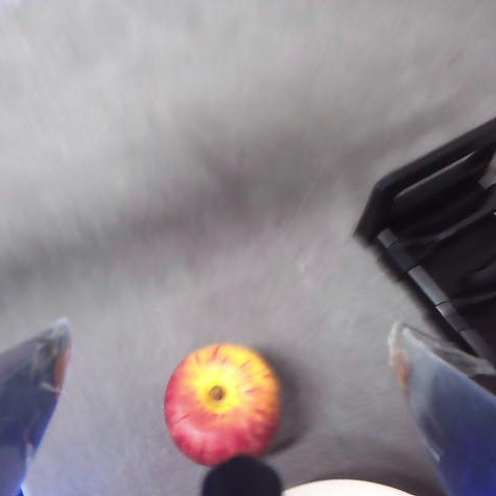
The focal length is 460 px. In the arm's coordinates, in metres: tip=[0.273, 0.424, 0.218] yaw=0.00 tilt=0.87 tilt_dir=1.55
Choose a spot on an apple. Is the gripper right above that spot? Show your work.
Apple: pixel (223, 401)
Where the gripper would land: (226, 415)
Gap right in the picture ≈ -0.002 m
Gap up in the picture ≈ 0.008 m
Picture right, in the arm's axes = (cos(yaw), sin(yaw)) = (cos(0.00), sin(0.00)) = (1.000, 0.000)
Picture up, in the arm's axes = (-sin(yaw), cos(yaw)) = (0.000, 1.000)
Move = gap right * picture right + gap up * picture up = -0.002 * (1.000, 0.000) + 0.008 * (0.000, 1.000) = (-0.002, 0.008) m
New position = tip + move = (0.273, 0.424) + (-0.002, 0.008) = (0.271, 0.432) m
Length of the move = sqrt((-0.002)^2 + 0.008^2) = 0.008 m
Lined up (within 0.02 m)? 0.008 < 0.02, so yes
